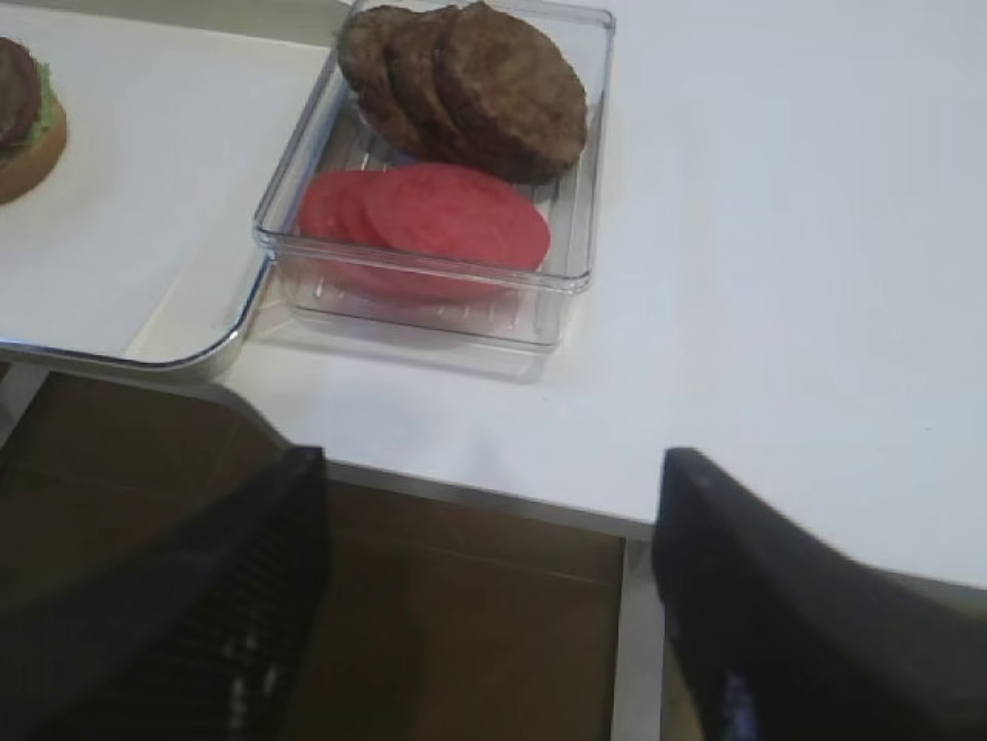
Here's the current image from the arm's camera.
Input: need to line up on the brown patty at (x=509, y=85), how much each way
Output: right by 0.8 cm / up by 5.1 cm
Input: Along the line the hand is pointing, how far ahead of the fingertips does the brown patty at (x=509, y=85) lie?
Output: 28.1 cm
